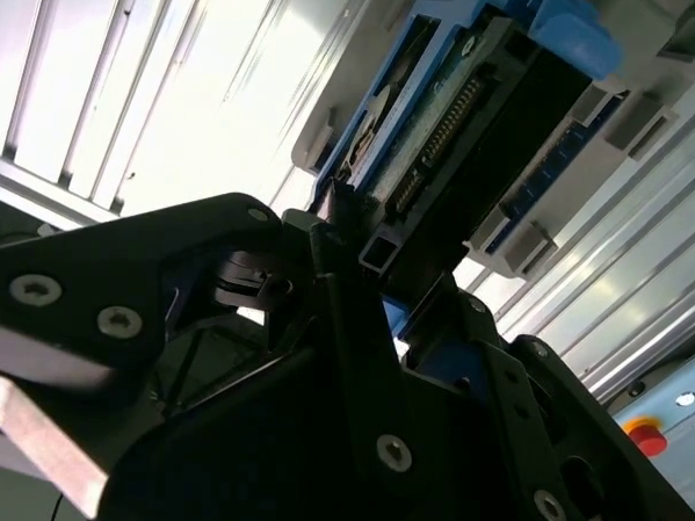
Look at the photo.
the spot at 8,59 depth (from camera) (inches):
12
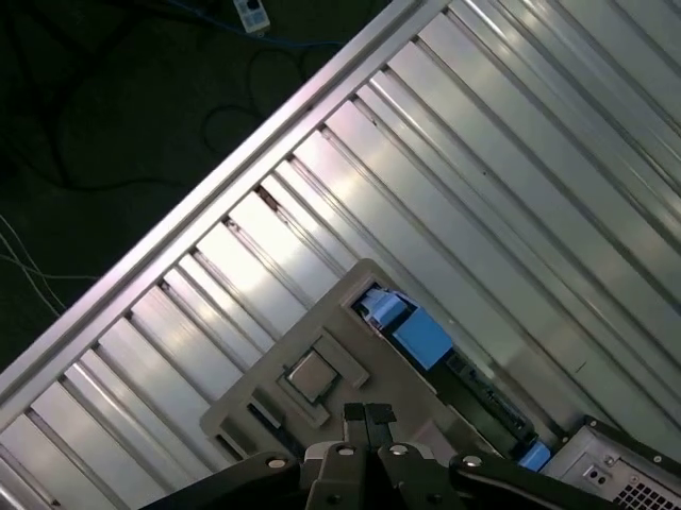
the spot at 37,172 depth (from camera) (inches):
47
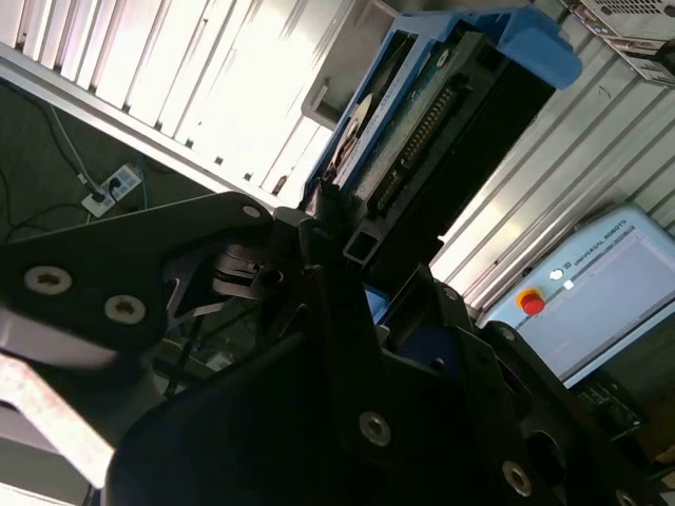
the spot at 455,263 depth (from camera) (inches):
24
